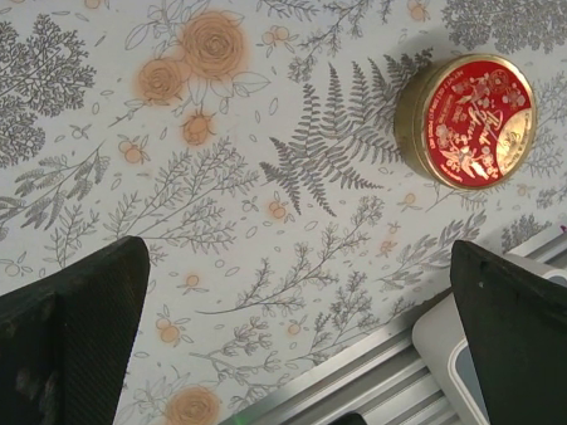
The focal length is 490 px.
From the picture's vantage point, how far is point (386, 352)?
41.6 cm

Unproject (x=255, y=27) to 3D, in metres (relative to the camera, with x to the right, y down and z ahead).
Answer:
(-0.019, -0.126, 0.328)

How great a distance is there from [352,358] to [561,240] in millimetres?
218

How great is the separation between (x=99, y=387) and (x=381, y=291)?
1.025 feet

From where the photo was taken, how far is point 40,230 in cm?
32.3

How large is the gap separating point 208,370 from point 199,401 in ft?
0.085

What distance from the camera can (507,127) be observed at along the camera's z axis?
0.353 m

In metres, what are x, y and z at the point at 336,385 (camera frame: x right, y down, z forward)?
(0.044, 0.142, 0.410)

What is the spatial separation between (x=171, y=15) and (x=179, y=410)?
0.931 ft

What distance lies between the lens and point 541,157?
1.353ft

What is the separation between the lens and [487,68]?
1.107 feet

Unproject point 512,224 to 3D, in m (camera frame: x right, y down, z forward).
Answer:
(0.197, 0.010, 0.420)

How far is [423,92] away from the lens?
1.103 ft

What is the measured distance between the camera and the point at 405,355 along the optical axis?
422 millimetres

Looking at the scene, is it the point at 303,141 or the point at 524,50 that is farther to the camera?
the point at 524,50

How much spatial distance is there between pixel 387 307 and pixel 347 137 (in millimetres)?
145

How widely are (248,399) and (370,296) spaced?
0.125 meters

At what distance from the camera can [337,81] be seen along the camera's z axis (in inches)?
13.83

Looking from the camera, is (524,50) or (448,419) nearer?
(524,50)

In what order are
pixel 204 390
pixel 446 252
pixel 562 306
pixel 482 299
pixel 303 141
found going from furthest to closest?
pixel 446 252, pixel 204 390, pixel 303 141, pixel 482 299, pixel 562 306

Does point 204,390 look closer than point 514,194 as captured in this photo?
Yes

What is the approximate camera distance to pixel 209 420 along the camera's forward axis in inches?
15.22

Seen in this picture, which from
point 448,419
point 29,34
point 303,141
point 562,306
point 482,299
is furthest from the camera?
point 448,419
